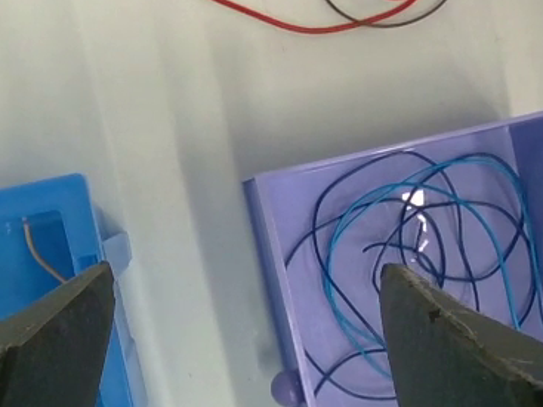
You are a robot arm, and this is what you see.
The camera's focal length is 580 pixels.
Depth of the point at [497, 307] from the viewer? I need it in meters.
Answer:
0.350 m
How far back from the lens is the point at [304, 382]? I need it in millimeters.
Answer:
261 mm
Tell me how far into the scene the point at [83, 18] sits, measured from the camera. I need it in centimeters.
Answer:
31.7 cm
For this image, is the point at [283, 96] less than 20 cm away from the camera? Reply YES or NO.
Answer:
NO
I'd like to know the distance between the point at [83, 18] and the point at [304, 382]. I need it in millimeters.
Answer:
226 mm
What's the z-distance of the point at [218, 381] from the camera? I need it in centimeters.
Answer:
33.0 cm
